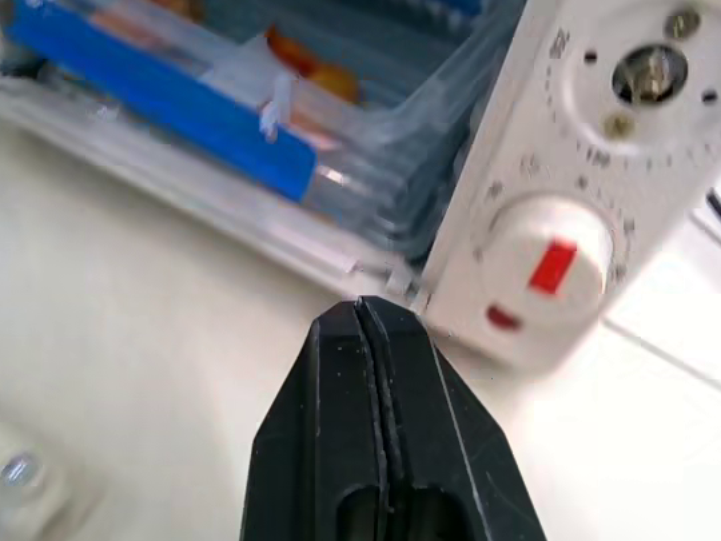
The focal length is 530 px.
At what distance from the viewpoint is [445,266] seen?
7.28 inches

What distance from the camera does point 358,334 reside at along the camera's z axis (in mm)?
78

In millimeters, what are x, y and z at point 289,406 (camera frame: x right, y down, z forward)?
(-9, 18, 69)

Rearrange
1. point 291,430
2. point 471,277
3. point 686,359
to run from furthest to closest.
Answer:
1. point 686,359
2. point 471,277
3. point 291,430

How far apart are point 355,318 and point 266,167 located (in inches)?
5.09

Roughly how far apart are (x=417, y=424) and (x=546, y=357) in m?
0.140

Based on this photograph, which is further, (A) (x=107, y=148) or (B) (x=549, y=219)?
(A) (x=107, y=148)

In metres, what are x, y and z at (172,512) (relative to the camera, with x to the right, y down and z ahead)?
(-0.059, 0.076, 0.161)

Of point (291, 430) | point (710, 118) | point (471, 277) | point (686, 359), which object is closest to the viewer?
point (291, 430)

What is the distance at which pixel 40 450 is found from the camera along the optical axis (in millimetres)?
162

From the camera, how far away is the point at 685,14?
12.2 cm

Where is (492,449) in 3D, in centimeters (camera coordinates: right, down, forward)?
(1.5, 2.1, 6.3)

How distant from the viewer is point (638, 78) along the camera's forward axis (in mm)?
133

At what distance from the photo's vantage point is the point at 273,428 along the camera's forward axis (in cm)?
6.5

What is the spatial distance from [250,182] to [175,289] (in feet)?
0.181

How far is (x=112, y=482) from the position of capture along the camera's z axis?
163 millimetres

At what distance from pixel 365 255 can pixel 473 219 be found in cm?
4.9

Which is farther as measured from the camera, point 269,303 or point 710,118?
point 269,303

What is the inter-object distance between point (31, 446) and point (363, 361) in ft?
0.477

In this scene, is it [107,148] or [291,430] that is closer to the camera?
[291,430]

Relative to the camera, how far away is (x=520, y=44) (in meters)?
0.140

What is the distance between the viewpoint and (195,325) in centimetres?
21.1

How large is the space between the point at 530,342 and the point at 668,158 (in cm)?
7.5
